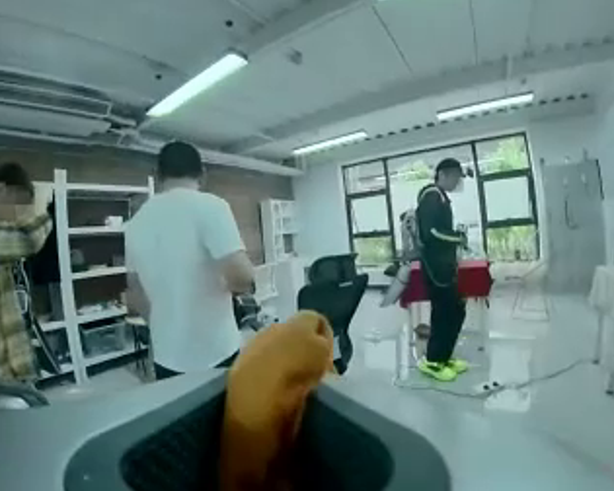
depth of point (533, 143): 4.1 m
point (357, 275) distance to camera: 1.8 m
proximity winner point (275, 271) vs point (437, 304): point (437, 304)
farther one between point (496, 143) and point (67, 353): point (496, 143)
